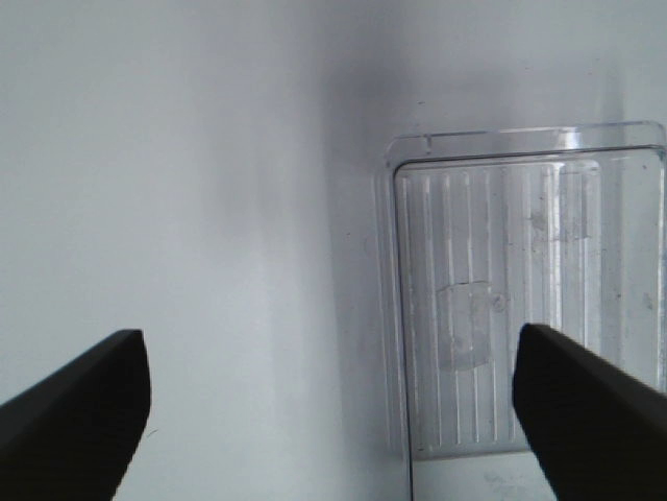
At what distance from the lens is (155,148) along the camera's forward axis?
0.275m

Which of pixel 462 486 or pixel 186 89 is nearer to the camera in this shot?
pixel 186 89

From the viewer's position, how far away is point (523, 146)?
0.939 ft

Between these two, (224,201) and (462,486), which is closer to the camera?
(224,201)

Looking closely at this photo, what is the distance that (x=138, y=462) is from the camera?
299mm

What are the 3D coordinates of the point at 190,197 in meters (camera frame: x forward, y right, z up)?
(0.280, -0.077, 0.016)

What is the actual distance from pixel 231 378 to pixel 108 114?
159mm

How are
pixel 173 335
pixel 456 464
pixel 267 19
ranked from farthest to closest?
pixel 456 464, pixel 173 335, pixel 267 19

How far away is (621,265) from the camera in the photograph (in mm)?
299

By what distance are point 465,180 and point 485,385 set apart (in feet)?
0.399

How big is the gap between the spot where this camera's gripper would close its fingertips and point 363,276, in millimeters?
172

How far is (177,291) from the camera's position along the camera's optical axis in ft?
0.940

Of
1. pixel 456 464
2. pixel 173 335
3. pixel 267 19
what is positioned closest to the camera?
pixel 267 19

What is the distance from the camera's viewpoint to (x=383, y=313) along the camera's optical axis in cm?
29.6

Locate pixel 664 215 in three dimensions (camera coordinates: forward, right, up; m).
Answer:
(0.297, 0.190, 0.007)

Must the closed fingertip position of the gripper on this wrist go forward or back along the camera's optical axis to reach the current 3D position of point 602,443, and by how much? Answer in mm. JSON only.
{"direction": "back", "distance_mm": 33}

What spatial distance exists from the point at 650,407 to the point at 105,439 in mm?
96

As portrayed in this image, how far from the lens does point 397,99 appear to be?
279 millimetres

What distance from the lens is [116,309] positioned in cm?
28.6

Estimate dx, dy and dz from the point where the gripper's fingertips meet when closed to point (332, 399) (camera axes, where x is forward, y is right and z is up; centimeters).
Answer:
(18.0, 0.1, -6.8)

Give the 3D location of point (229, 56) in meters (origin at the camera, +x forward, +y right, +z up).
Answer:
(0.271, -0.053, 0.089)

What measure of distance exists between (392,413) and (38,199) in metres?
0.230

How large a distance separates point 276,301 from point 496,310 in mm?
127

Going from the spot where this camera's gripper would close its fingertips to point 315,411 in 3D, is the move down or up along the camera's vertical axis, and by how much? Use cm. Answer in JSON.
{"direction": "down", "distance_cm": 7.6}

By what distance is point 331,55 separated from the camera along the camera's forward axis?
0.898 ft

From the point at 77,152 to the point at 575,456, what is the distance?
0.867 ft

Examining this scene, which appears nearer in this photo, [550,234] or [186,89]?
[186,89]
